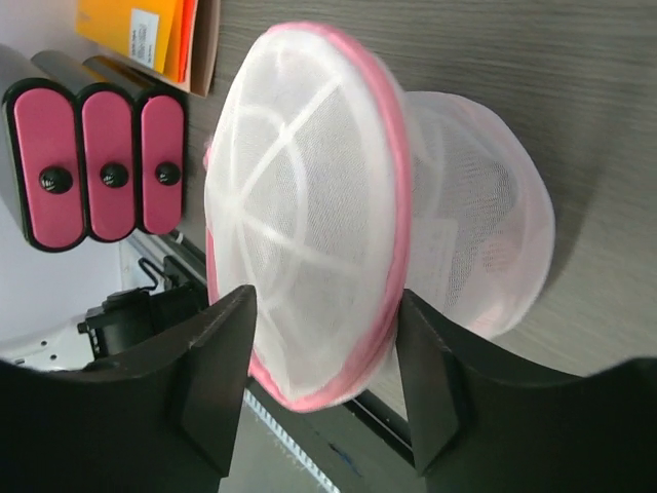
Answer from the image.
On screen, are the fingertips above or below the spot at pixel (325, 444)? above
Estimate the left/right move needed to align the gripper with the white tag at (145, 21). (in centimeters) left: 19.7
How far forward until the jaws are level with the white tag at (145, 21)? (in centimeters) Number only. 37.6
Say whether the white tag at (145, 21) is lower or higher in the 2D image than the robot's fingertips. higher
